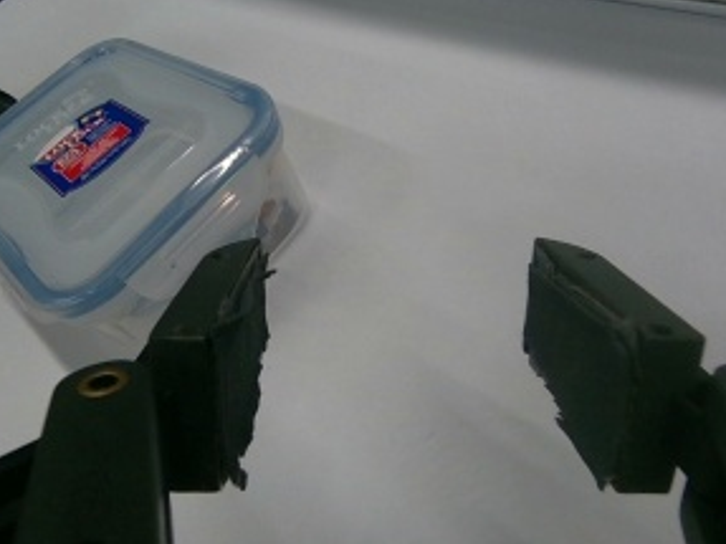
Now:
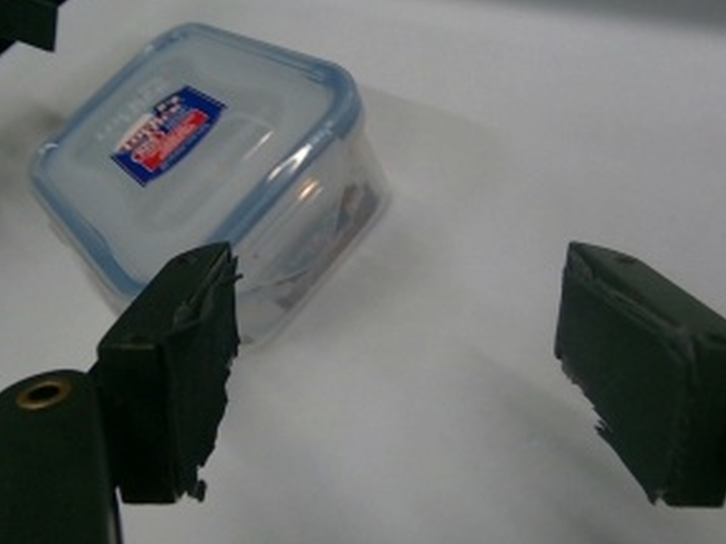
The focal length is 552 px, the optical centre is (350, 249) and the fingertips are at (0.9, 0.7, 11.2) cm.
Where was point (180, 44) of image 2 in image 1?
[106, 58]
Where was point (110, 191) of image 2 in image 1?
[27, 200]
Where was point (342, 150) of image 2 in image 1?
[260, 166]
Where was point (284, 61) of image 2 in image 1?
[207, 80]
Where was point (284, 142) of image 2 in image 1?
[204, 157]
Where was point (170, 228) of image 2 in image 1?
[89, 238]
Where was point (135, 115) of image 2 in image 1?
[57, 126]
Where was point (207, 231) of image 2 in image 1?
[125, 241]
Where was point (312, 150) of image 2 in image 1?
[231, 165]
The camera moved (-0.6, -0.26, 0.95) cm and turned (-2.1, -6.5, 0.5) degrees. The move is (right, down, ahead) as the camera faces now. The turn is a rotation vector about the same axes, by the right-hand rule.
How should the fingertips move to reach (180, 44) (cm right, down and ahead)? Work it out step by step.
Same point in image 1: (106, 58)
Lens distortion: small
Corrected for the turn = (106, 58) rotated by (2.1, 6.5, -0.5) degrees = (173, 46)
Parallax in x = 173 - 180 = -7 px, too small to triangulate
Estimated depth ~ 21.7 cm
Right of the camera = (x - centre x) * depth / focal length = (180 - 350) * 21.7 / 552 = -6.7 cm
Down from the camera = (y - centre y) * depth / focal length = (44 - 249) * 21.7 / 552 = -8.1 cm
Offset = (right, down, depth) - fingertips = (-6.7, -8.1, 21.7) - (0.9, 0.7, 11.2) = (-7.6, -8.8, 10.5) cm
Between the fingers? no
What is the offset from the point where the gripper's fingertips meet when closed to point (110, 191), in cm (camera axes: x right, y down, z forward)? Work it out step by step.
Same point in image 1: (27, 200)
Lens distortion: small
Corrected for the turn = (27, 200) rotated by (2.1, 6.5, -0.5) degrees = (105, 185)
Parallax in y = 185 - 191 = -6 px, too small to triangulate
Estimated depth ~ 17.7 cm
Right of the camera = (x - centre x) * depth / focal length = (110 - 350) * 17.7 / 552 = -7.7 cm
Down from the camera = (y - centre y) * depth / focal length = (191 - 249) * 17.7 / 552 = -1.9 cm
Offset = (right, down, depth) - fingertips = (-7.7, -1.9, 17.7) - (0.9, 0.7, 11.2) = (-8.6, -2.6, 6.5) cm
Between the fingers? no
